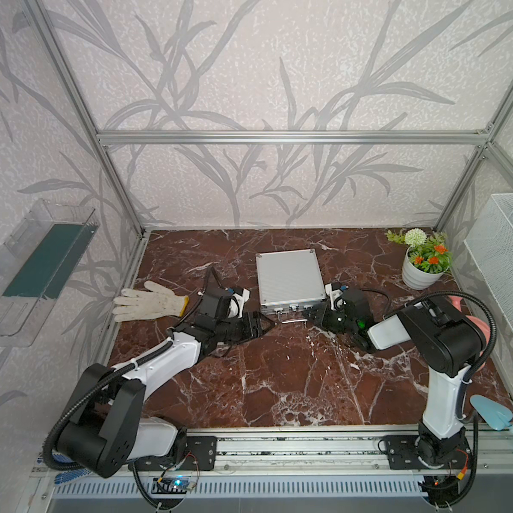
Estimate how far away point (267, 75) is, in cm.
84.8
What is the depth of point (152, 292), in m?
1.04
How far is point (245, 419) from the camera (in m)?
0.80
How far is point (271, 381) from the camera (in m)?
0.86
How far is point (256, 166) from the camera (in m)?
1.06
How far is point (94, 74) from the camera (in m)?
0.83
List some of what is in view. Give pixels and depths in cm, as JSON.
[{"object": "potted artificial flower plant", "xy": [428, 258], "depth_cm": 93.8}]
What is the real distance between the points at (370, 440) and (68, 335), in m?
0.85
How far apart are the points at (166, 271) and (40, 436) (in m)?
0.55
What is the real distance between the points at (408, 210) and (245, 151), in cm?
66.9
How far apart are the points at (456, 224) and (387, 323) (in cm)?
71.0
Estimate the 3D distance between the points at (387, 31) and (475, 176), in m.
0.56
